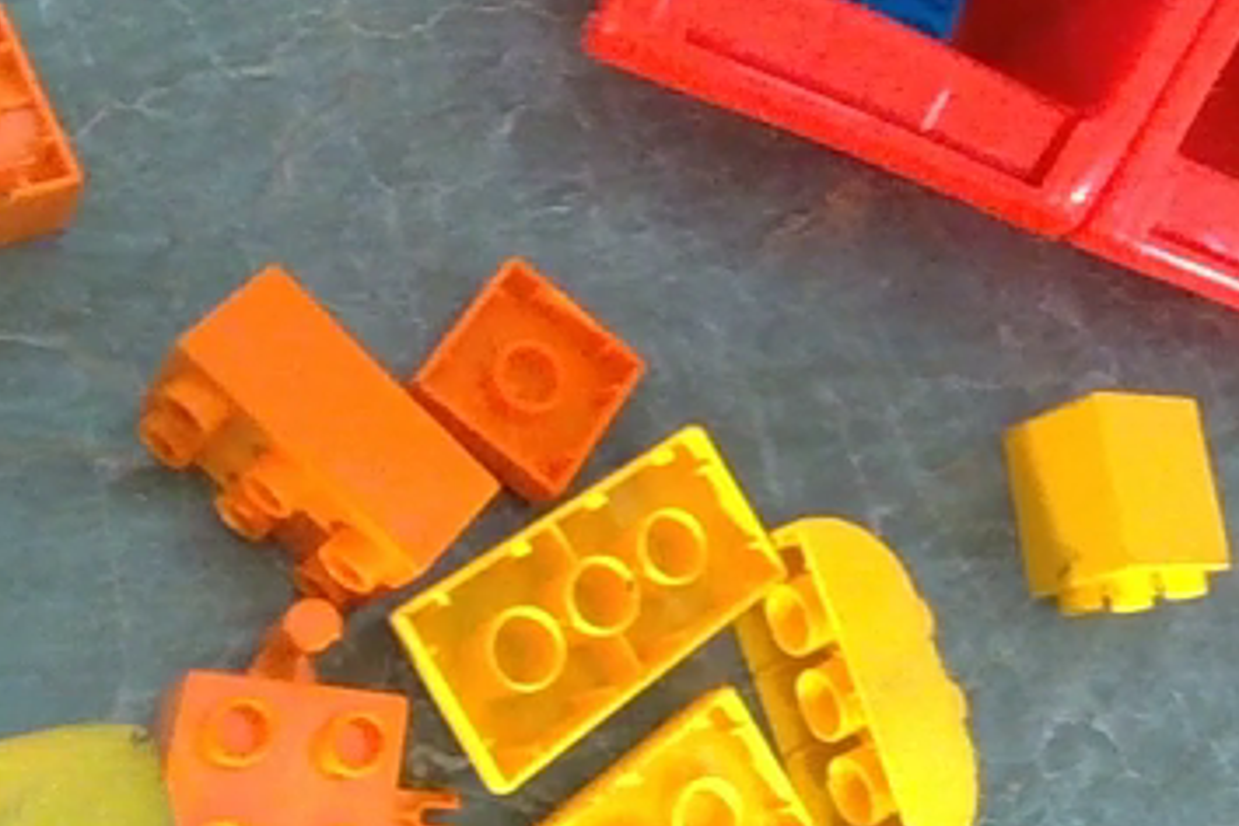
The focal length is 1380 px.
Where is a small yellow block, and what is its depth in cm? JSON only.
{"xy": [1118, 502], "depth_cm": 28.6}
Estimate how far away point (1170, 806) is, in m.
0.305
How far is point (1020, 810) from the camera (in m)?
0.282
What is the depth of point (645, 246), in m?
0.281
